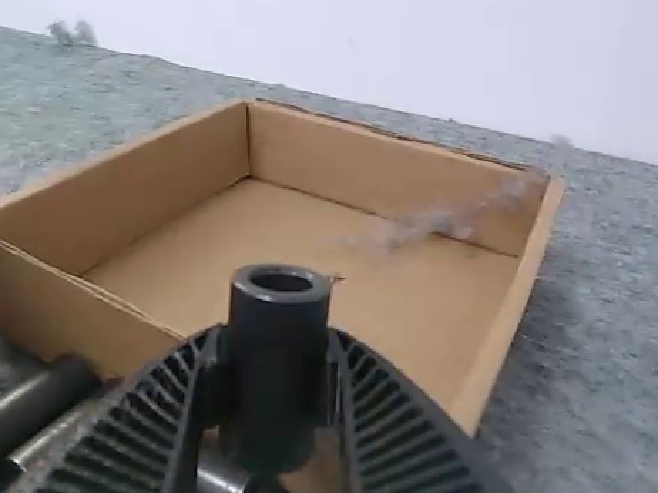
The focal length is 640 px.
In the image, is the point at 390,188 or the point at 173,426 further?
the point at 390,188

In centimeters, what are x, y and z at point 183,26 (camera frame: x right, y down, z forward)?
(-11.4, -17.2, 49.0)

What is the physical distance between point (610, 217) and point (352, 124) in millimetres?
147

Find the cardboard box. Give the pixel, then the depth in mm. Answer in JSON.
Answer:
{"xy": [90, 203], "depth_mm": 249}

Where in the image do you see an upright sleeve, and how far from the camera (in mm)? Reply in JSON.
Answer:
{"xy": [275, 317], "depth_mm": 111}

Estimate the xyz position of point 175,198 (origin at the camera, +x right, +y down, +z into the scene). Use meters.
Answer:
(-0.071, -0.022, 0.295)

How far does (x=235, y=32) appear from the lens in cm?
47.6

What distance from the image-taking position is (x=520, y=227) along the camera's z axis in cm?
29.9

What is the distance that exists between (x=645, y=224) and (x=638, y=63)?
11.3 centimetres

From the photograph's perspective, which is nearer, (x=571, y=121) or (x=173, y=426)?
(x=173, y=426)

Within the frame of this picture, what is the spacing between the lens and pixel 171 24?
0.49 metres

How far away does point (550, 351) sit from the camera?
246mm

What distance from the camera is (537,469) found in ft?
0.66

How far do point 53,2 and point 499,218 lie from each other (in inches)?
16.76

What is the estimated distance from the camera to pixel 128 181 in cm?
26.5

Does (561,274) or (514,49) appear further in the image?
(514,49)

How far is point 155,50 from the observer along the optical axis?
509 millimetres

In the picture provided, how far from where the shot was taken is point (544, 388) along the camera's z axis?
0.23 metres

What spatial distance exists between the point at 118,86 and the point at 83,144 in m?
0.10
